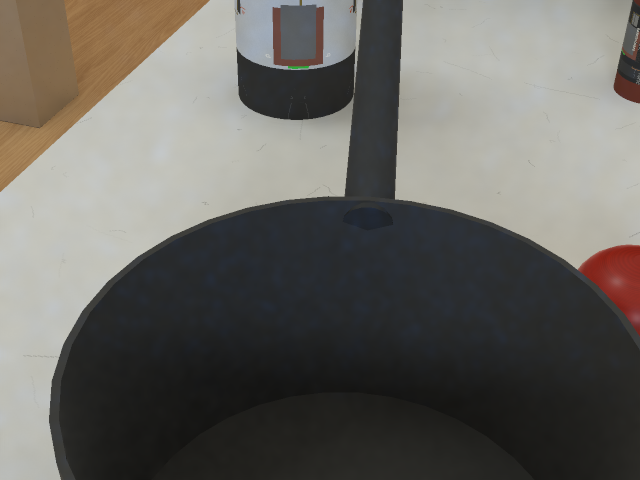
Which is nearer in depth, the surface at [205, 385] or the surface at [286, 85]?
surface at [205, 385]
Say the depth of the surface at [249, 102]. Measure in cm. Number only.
68.1
Could you tell me how far apart the surface at [249, 102] and the surface at [601, 385] really are (cm)? Number only.
40.2
I'd like the distance from the camera to the surface at [275, 265]. Measure in cm. Number only.
39.8
Distance from camera: which is greater, the surface at [359, 101] or the surface at [83, 71]?
surface at [83, 71]
